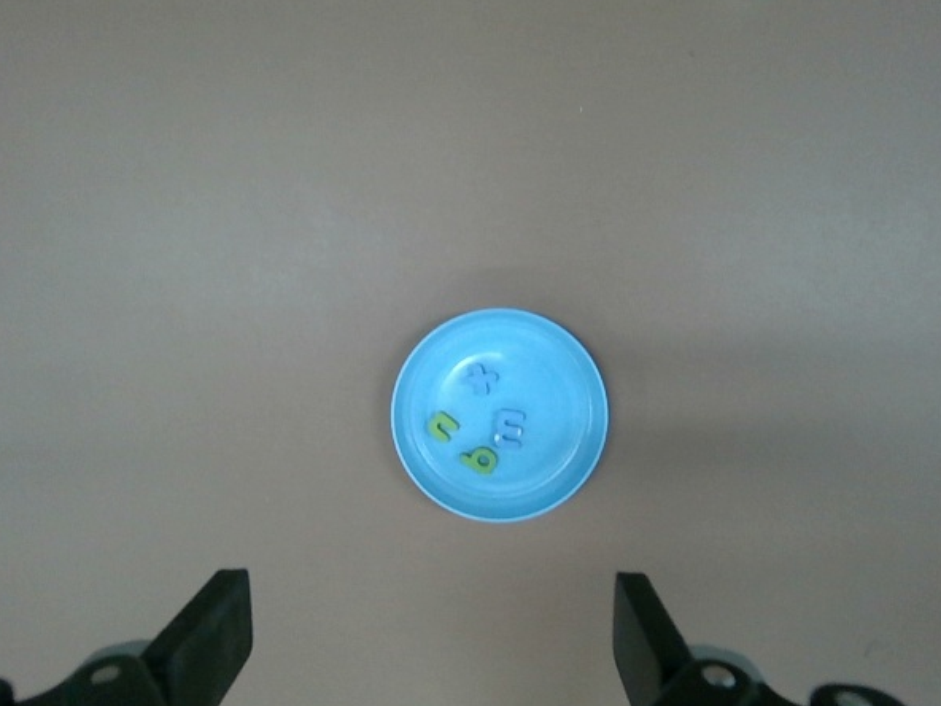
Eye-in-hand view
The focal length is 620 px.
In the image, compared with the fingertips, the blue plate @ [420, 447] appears higher.
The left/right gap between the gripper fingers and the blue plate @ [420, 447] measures 3.9 centimeters left.
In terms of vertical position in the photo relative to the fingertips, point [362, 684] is further down.
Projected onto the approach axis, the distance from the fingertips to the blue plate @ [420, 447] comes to 42.4 centimeters.
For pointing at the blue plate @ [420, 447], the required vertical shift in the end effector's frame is down.
